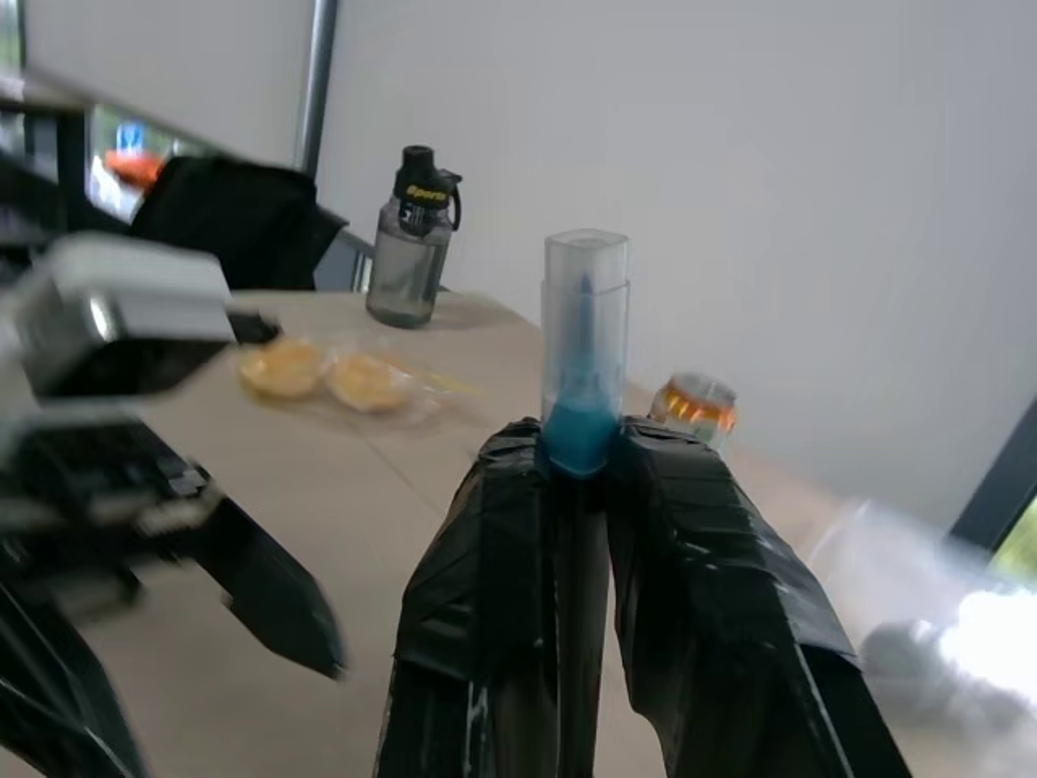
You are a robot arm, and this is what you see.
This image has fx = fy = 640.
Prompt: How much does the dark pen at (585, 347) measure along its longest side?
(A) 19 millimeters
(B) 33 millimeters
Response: (B) 33 millimeters

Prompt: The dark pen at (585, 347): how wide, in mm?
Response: 11 millimeters.

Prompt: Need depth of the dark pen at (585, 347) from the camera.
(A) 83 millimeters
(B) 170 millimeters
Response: (A) 83 millimeters

